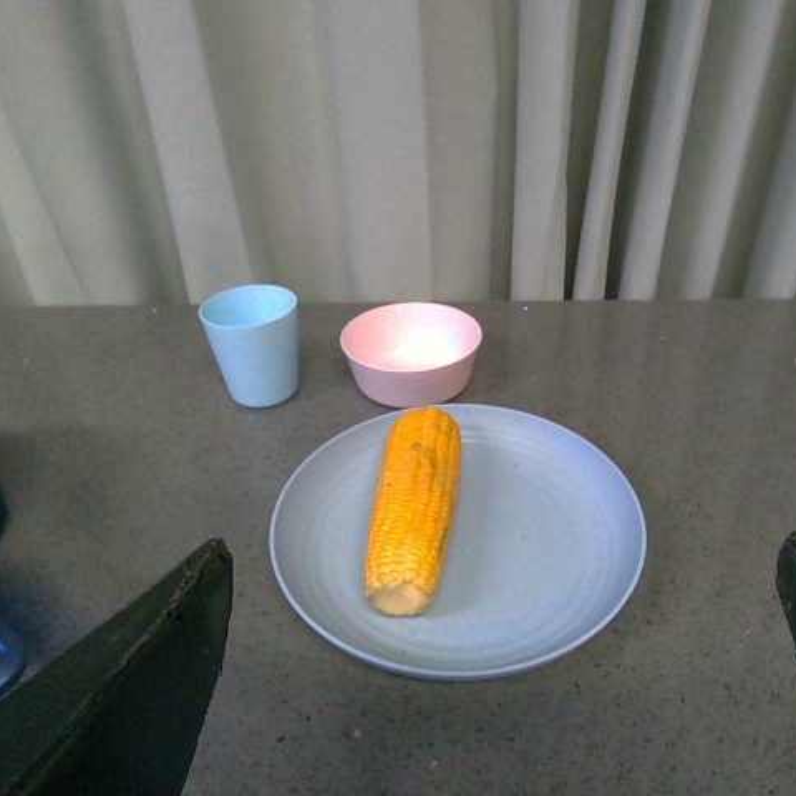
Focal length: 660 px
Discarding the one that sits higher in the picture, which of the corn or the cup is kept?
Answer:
the corn
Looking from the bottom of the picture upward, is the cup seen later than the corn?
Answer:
yes
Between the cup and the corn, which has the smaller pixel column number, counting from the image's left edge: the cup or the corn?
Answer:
the cup
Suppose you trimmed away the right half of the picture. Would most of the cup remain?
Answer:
yes
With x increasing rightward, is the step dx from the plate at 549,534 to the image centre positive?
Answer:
no
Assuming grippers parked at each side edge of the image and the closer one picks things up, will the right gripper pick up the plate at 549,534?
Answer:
yes
